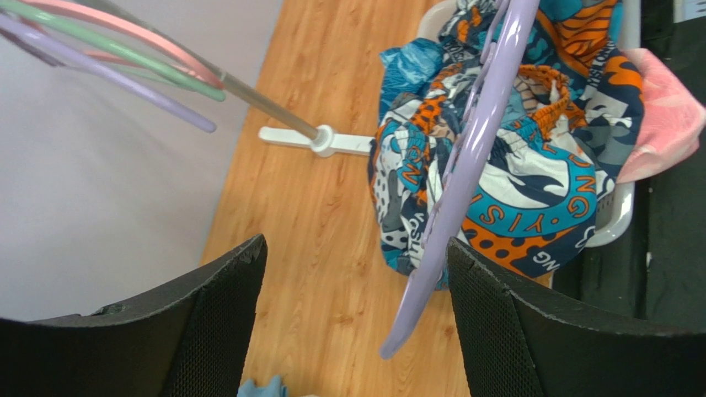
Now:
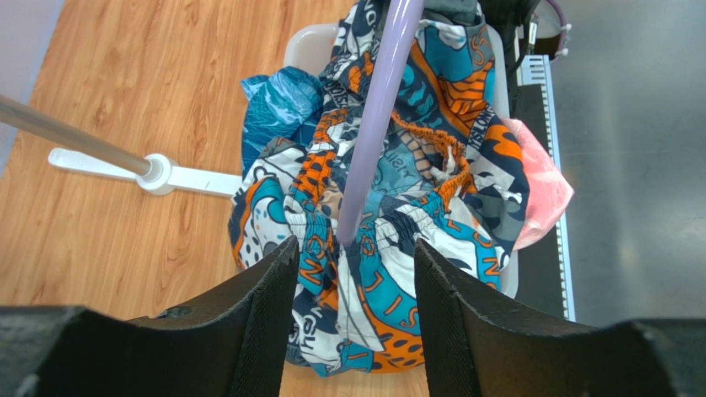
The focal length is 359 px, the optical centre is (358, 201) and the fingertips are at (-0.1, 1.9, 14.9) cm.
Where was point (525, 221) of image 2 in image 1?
[636, 146]
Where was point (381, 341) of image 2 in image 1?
[466, 236]
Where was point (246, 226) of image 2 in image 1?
[377, 163]
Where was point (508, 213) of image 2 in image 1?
[614, 138]
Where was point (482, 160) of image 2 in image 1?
[598, 95]
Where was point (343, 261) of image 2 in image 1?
[434, 163]
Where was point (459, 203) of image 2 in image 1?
[567, 137]
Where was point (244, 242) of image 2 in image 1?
[376, 178]
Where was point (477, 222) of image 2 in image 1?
[582, 151]
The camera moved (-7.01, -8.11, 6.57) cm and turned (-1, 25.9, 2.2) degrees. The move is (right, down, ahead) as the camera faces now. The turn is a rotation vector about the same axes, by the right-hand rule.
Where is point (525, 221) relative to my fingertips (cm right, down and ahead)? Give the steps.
Same point in image 1: (636, 146)
Lens distortion: small
With the camera's turn undone = (636, 146) rotated by (1, -25.9, -2.2) degrees = (432, 145)
Disparity in x = 432 - 525 = -93 px
Pixels from centre = 432 - 358 = 74 px
Depth = (focal length * move right - pixels from centre * move ahead) / disparity = (359 * (-7.01) - 74 * 6.57) / (-93) = (-2516.59 - 486.18) / (-93) = -3002.77 / (-93) = 32.3 cm
Right of the camera = (x - centre x) * depth / focal length = (525 - 358) * 32.3 / 359 = 15.0 cm
Down from the camera = (y - centre y) * depth / focal length = (221 - 201) * 32.3 / 359 = 1.8 cm
Offset = (right, down, depth) - fingertips = (15.0, 1.8, 32.3) - (-0.1, 1.9, 14.9) = (15.1, -0.1, 17.4) cm
Between the fingers? no
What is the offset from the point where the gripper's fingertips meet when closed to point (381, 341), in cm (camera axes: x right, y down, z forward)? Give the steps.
Same point in image 1: (466, 236)
Lens distortion: small
With the camera's turn undone = (466, 236) rotated by (1, -25.9, -2.2) degrees = (301, 228)
Disparity in y = 228 - 341 = -113 px
Pixels from centre = 228 - 201 = 27 px
Depth = (focal length * move down - pixels from centre * move ahead) / disparity = (359 * (-8.11) - 27 * 6.57) / (-113) = (-2911.49 - 177.39) / (-113) = -3088.88 / (-113) = 27.3 cm
Right of the camera = (x - centre x) * depth / focal length = (381 - 358) * 27.3 / 359 = 1.7 cm
Down from the camera = (y - centre y) * depth / focal length = (341 - 201) * 27.3 / 359 = 10.6 cm
Offset = (right, down, depth) - fingertips = (1.7, 10.6, 27.3) - (-0.1, 1.9, 14.9) = (1.8, 8.7, 12.4) cm
Between the fingers? no
